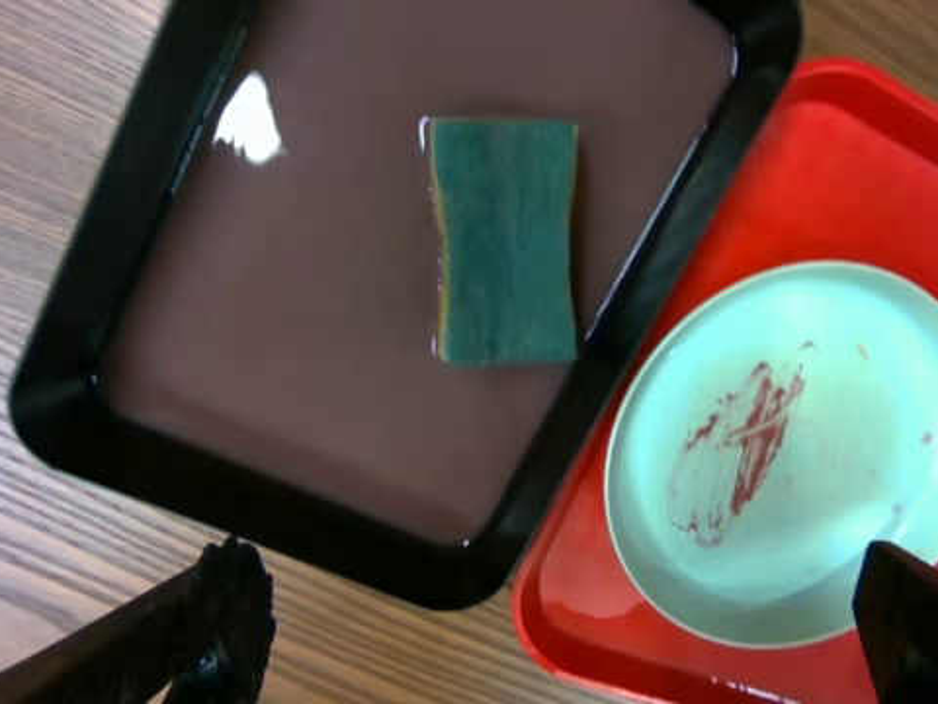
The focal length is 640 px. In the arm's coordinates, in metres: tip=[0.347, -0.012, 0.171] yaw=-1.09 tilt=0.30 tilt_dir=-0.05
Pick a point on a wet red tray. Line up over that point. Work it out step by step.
Wet red tray: pixel (878, 184)
Where the gripper would land: (501, 362)
Gap right in the image ≈ 0.168 m
Gap up in the image ≈ 0.071 m
Image right, in the arm's axes = (cos(yaw), sin(yaw)) = (cos(-1.09), sin(-1.09)) = (0.462, -0.887)
Image up, in the arm's axes = (-sin(yaw), cos(yaw)) = (0.887, 0.462)
Move = gap right · image right + gap up · image up = 0.168 · (0.462, -0.887) + 0.071 · (0.887, 0.462) = (0.141, -0.116) m
New position = tip + move = (0.347, -0.012) + (0.141, -0.116) = (0.488, -0.128) m
Length of the move = √(0.141² + (-0.116)²) = 0.183 m
Lined up to begin with (within 0.02 m)? 0.183 ≥ 0.02, so no
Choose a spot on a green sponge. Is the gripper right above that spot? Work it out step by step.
Green sponge: pixel (505, 163)
Where the gripper would land: (501, 362)
Gap right in the image ≈ 0.002 m
Gap up in the image ≈ 0.073 m
Image right, in the arm's axes = (cos(yaw), sin(yaw)) = (cos(-1.09), sin(-1.09)) = (0.462, -0.887)
Image up, in the arm's axes = (-sin(yaw), cos(yaw)) = (0.887, 0.462)
Move = gap right · image right + gap up · image up = 0.002 · (0.462, -0.887) + 0.073 · (0.887, 0.462) = (0.066, 0.032) m
New position = tip + move = (0.347, -0.012) + (0.066, 0.032) = (0.413, 0.020) m
Length of the move = √(0.066² + 0.032²) = 0.073 m
Lined up (within 0.02 m)? 0.073 ≥ 0.02, so no
